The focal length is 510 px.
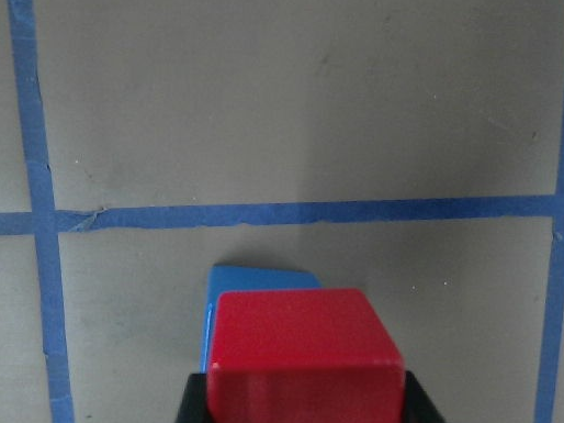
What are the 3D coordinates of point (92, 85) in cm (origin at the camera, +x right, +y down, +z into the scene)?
(-7.9, -5.3, 20.9)

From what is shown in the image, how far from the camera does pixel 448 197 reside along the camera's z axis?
0.234 meters

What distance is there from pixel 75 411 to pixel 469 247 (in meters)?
0.200

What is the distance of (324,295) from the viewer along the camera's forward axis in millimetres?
168

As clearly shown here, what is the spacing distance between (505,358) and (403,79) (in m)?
0.145

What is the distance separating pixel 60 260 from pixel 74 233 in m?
0.014

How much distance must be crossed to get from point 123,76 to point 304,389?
0.149 meters

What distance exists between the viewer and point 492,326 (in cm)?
24.9

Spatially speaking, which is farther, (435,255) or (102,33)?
(435,255)

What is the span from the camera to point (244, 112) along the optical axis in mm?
218

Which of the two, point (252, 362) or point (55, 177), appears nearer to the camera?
point (252, 362)

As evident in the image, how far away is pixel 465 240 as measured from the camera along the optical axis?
0.784ft

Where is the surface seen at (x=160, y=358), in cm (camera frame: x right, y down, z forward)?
(-5.7, 6.9, 23.5)

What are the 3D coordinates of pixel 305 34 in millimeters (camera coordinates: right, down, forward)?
(10, -75, 214)

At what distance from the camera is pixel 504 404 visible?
0.258 metres

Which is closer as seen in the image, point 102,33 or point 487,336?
point 102,33

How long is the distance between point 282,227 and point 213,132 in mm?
52

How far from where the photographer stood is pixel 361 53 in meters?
0.218

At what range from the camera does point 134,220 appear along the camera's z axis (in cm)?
22.2

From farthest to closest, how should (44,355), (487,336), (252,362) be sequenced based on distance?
(487,336) → (44,355) → (252,362)

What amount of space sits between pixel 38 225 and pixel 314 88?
13.4 centimetres

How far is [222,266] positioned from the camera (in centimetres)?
22.8

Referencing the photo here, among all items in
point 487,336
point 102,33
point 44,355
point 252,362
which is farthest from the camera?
point 487,336
